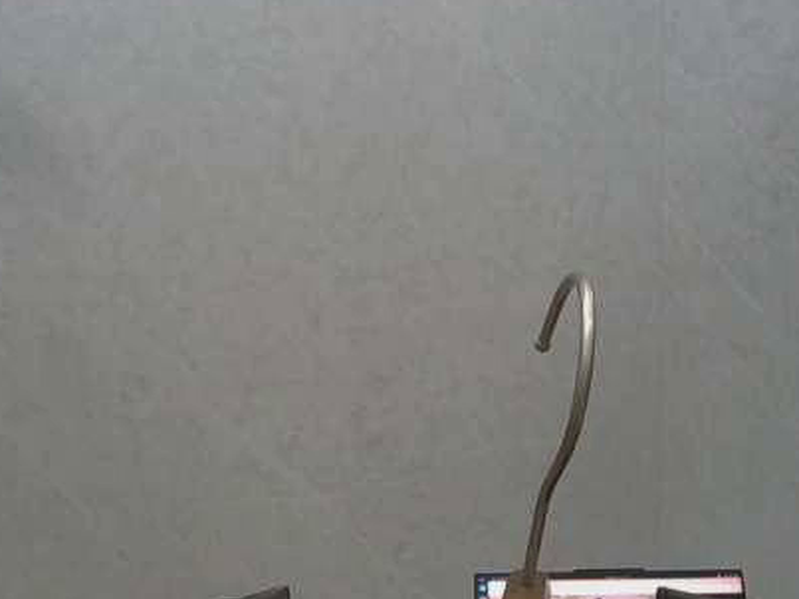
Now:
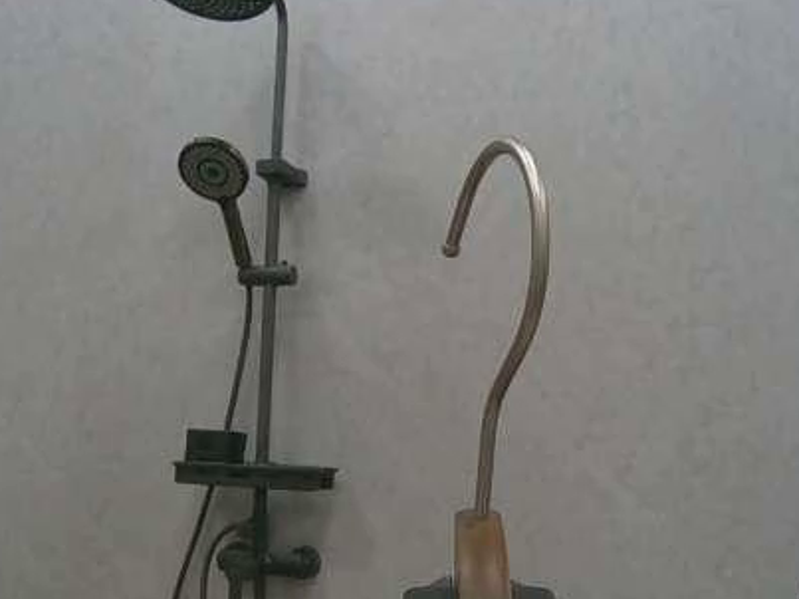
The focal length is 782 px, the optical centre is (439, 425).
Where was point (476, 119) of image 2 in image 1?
[95, 23]
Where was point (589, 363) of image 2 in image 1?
[246, 324]
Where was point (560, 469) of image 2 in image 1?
[217, 449]
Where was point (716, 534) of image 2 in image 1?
[394, 514]
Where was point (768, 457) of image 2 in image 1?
[445, 426]
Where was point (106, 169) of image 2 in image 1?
out of view
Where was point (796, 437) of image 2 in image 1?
[473, 403]
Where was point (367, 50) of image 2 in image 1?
out of view
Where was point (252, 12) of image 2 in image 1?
out of view
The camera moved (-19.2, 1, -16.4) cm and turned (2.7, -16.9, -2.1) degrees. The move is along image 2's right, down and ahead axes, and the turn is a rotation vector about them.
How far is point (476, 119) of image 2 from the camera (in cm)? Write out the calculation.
Match in image 1: (95, 23)
Lens distortion: small
Without the rotation = (95, 23) rotated by (-2.7, 16.9, 2.1) degrees = (362, 89)
Disparity in x = 362 - 476 = -114 px
Pixels from centre = 362 - 439 = -77 px
Depth = (focal length * move right - pixels from centre * move ahead) / disparity = (782 * (-19.2) - (-77) * (-16.4)) / (-114) = (-15014.4 - 1262.8) / (-114) = -16277.2 / (-114) = 142.8 cm
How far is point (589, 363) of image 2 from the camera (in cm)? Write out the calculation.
Match in image 1: (246, 324)
Lens distortion: small
Without the rotation = (246, 324) rotated by (-2.7, 16.9, 2.1) degrees = (484, 361)
Disparity in x = 484 - 589 = -105 px
Pixels from centre = 484 - 439 = 45 px
Depth = (focal length * move right - pixels from centre * move ahead) / disparity = (782 * (-19.2) - 45 * (-16.4)) / (-105) = (-15014.4 - (-738)) / (-105) = -14276.4 / (-105) = 136.0 cm
